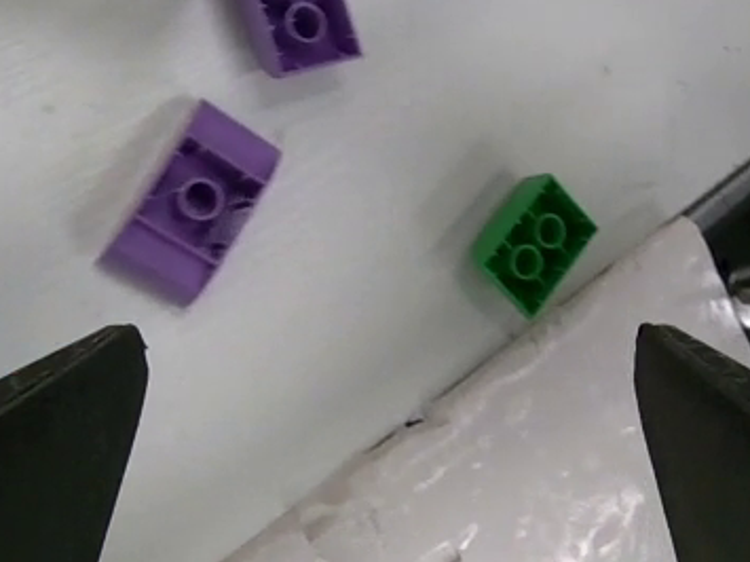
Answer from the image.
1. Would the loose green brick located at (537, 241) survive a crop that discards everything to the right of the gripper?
no
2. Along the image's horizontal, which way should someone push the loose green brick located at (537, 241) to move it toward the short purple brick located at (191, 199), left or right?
left
